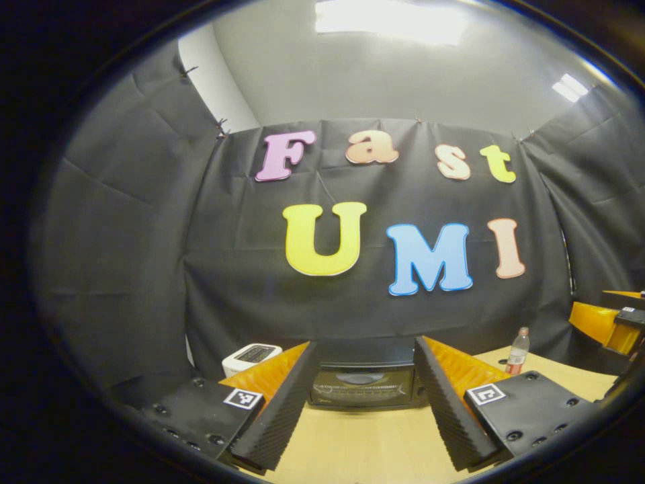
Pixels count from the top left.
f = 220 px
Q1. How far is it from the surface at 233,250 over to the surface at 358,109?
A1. 2.669 metres

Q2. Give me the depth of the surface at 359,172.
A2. 1.001 metres

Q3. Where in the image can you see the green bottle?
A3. Not visible

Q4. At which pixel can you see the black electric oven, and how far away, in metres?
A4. 361,382, 0.432 metres

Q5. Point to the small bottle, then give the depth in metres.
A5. 517,351, 0.379 metres

